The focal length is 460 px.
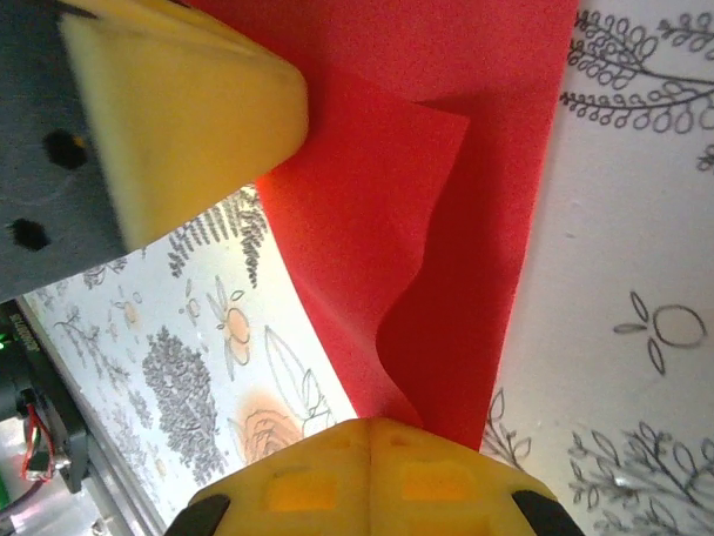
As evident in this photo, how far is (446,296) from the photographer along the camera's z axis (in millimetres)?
79

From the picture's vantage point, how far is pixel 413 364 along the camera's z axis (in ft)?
0.284

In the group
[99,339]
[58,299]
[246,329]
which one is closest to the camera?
[246,329]

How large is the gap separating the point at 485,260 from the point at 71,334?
263mm

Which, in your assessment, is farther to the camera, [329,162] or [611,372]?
[329,162]

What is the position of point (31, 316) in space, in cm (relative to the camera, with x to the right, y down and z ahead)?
(-22.8, 3.4, 32.1)

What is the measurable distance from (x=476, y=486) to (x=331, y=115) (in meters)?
0.068

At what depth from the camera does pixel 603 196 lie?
0.061 m

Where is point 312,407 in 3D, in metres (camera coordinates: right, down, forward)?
(-0.011, 0.035, 0.116)

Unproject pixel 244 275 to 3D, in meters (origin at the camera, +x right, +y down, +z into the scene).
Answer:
(-0.030, 0.002, 0.124)

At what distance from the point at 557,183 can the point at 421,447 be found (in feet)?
0.154

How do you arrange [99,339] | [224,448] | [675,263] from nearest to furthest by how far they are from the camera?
[675,263]
[224,448]
[99,339]

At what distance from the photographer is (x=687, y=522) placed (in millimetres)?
62

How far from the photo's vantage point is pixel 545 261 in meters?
0.068

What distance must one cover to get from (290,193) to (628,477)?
79mm

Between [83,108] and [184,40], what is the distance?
1.7cm

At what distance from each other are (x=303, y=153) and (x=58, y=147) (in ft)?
0.143

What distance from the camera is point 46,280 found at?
7.6cm

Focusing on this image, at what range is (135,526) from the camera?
10.04 inches

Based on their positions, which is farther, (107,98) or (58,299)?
(58,299)

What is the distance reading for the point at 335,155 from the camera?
89mm

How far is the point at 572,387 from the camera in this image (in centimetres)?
6.9
